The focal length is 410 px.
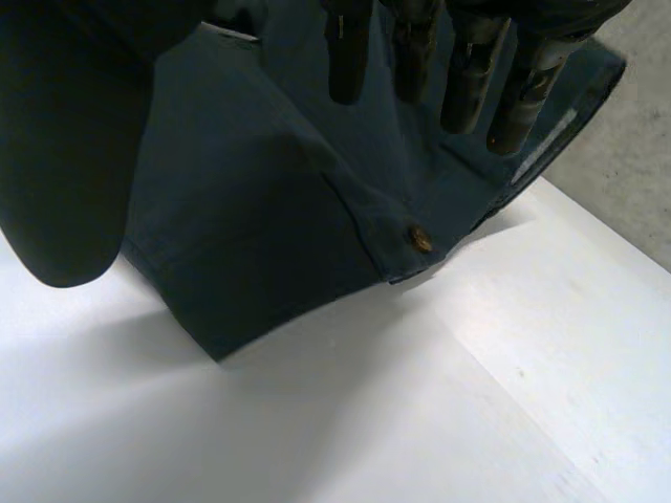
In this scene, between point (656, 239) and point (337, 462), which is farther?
point (656, 239)

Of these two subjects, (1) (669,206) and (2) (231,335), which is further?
(1) (669,206)

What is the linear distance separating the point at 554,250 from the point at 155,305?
1.198 ft

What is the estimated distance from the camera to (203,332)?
16.8 cm

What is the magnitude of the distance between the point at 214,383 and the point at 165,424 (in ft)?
0.070

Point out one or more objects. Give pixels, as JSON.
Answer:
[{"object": "cloth", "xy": [263, 189]}, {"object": "small brass button", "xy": [420, 240]}]

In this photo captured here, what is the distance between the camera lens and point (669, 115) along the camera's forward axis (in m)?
0.562

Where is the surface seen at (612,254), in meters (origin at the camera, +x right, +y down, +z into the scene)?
(0.348, 0.007, 0.506)

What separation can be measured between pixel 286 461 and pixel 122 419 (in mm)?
56

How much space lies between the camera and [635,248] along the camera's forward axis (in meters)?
0.601

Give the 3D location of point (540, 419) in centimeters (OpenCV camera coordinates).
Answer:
(10.3, 8.4, 20.1)

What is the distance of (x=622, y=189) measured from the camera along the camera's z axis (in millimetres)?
609

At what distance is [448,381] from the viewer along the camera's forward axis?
0.193 meters

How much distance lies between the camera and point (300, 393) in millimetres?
158

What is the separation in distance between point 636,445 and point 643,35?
0.596 m

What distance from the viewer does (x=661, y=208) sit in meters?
0.580

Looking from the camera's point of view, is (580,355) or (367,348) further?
(580,355)

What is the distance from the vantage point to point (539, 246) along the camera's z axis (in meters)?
0.385
